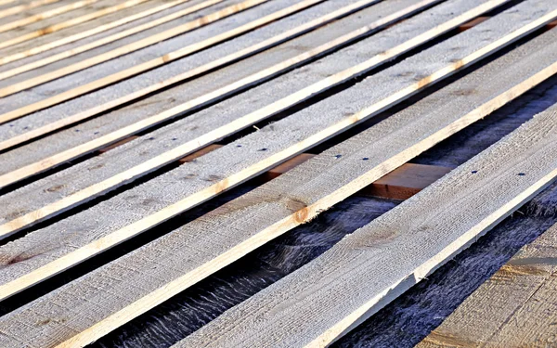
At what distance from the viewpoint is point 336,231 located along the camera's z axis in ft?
5.15

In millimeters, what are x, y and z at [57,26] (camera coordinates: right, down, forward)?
(-901, -600, 3352)

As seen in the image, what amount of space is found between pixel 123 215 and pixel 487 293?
0.78 m

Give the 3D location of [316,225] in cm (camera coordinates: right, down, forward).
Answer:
(7, 10, 160)

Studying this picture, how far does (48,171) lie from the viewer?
2.18 metres

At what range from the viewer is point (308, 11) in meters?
3.10

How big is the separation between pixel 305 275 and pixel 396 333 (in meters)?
0.19

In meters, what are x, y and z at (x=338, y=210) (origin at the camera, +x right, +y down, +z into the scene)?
(0.12, 0.07, 1.65)

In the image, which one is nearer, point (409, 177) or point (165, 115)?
point (409, 177)

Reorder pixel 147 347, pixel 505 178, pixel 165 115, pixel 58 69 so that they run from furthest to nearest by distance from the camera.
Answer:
pixel 58 69
pixel 165 115
pixel 505 178
pixel 147 347

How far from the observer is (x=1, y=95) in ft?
8.87

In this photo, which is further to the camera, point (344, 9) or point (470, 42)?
point (344, 9)

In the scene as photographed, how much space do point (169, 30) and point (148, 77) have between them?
0.54m

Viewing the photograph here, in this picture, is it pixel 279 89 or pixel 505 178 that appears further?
pixel 279 89

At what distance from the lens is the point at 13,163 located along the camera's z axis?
2.12 m

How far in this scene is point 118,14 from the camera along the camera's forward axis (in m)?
3.44

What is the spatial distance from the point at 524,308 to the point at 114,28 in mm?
2495

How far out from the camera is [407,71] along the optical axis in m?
2.30

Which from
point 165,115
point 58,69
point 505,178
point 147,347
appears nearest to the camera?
point 147,347

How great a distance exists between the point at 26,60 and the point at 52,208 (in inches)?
54.6

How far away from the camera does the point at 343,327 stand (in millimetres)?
1187

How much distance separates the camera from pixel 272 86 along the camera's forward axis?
2.37 m

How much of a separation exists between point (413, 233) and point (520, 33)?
4.35ft
